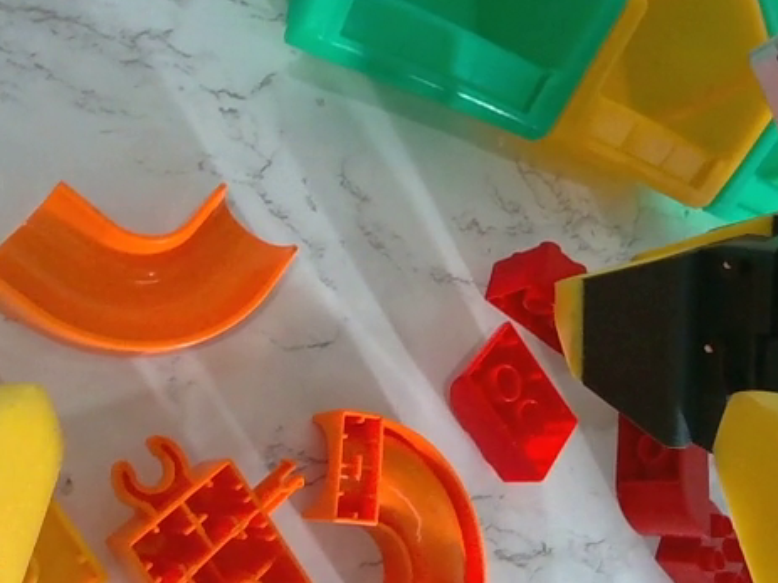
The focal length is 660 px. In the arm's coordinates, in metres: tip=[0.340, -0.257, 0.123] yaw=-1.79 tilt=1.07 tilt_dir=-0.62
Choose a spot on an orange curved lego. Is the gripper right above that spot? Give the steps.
Orange curved lego: pixel (98, 286)
Where the gripper would land: (167, 458)
Error right in the image: about -0.025 m
Error up in the image: about 0.042 m
Image right, in the arm's axes = (cos(yaw), sin(yaw)) = (cos(-1.79), sin(-1.79)) = (-0.217, -0.976)
Image up, in the arm's axes = (-sin(yaw), cos(yaw)) = (0.976, -0.217)
Move = error right * image right + error up * image up = -0.025 * (-0.217, -0.976) + 0.042 * (0.976, -0.217) = (0.046, 0.015) m
Target = tip + move = (0.340, -0.257) + (0.046, 0.015) = (0.386, -0.242) m
Distance to move = sqrt(0.046^2 + 0.015^2) = 0.048 m
Lined up (within 0.02 m)? 0.048 >= 0.02, so no
